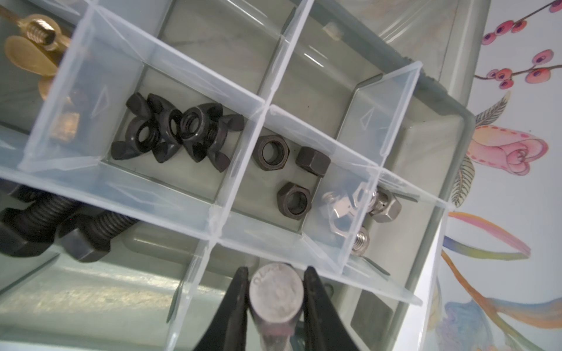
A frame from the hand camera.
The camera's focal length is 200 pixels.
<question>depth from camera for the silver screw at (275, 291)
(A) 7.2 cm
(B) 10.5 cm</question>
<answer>A</answer>
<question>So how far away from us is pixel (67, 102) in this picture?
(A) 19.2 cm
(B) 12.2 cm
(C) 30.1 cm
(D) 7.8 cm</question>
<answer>D</answer>
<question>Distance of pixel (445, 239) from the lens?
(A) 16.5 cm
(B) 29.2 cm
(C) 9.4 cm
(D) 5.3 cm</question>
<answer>B</answer>
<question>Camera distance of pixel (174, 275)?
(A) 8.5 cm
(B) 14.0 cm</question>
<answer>B</answer>
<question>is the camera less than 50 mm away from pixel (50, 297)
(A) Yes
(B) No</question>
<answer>B</answer>
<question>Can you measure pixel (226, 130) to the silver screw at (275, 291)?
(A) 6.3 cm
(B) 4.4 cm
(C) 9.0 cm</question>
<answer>C</answer>
